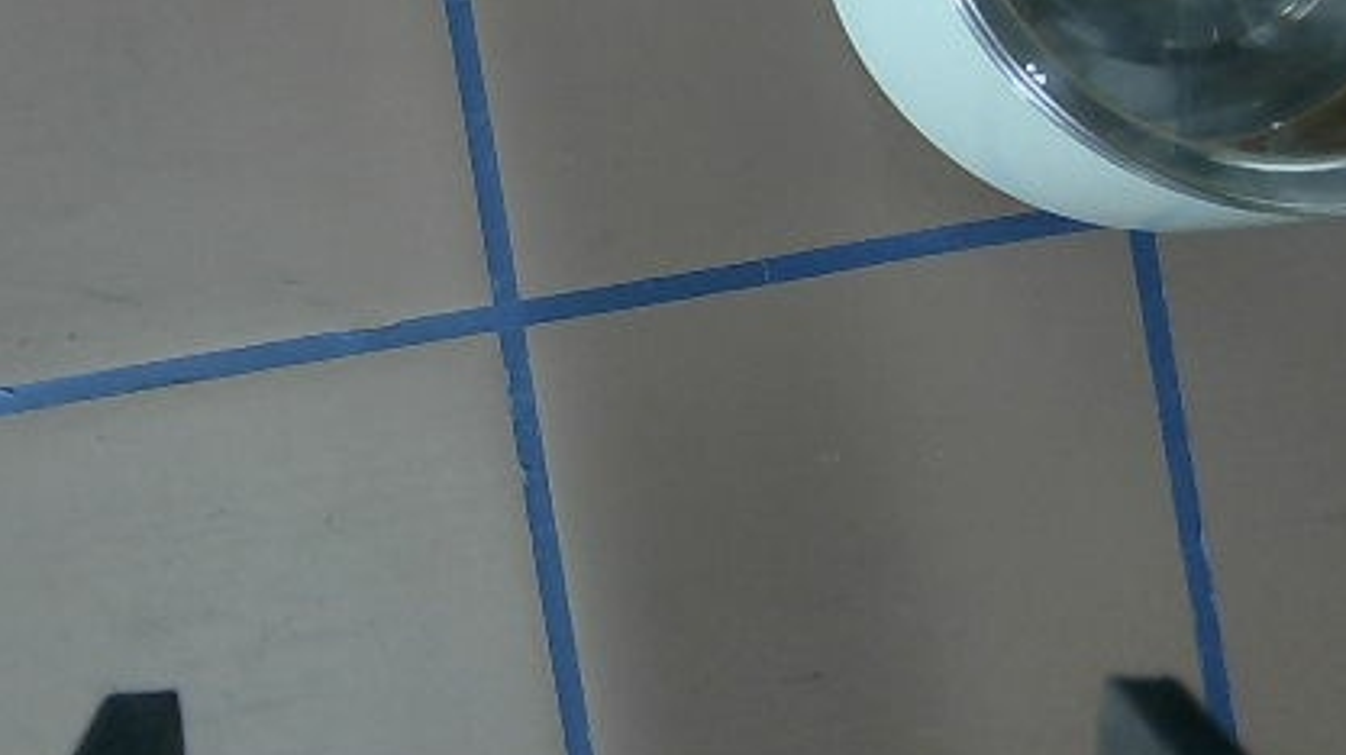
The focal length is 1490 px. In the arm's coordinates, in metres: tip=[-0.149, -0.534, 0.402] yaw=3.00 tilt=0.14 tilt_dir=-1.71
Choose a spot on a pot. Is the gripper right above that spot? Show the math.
Pot: pixel (1021, 98)
Where the gripper would land: (549, 371)
Gap right in the picture ~ 0.136 m
Gap up in the picture ~ 0.089 m
Picture right, in the arm's axes = (cos(yaw), sin(yaw)) = (cos(3.00), sin(3.00)) = (-0.990, 0.141)
Picture up, in the arm's axes = (-sin(yaw), cos(yaw)) = (-0.141, -0.990)
Move = gap right * picture right + gap up * picture up = 0.136 * (-0.990, 0.141) + 0.089 * (-0.141, -0.990) = (-0.147, -0.069) m
Goal = tip + move = (-0.149, -0.534) + (-0.147, -0.069) = (-0.296, -0.603) m
Distance to move = sqrt((-0.147)**2 + (-0.069)**2) = 0.162 m
Lined up (within 0.02 m)? 0.162 >= 0.02, so no
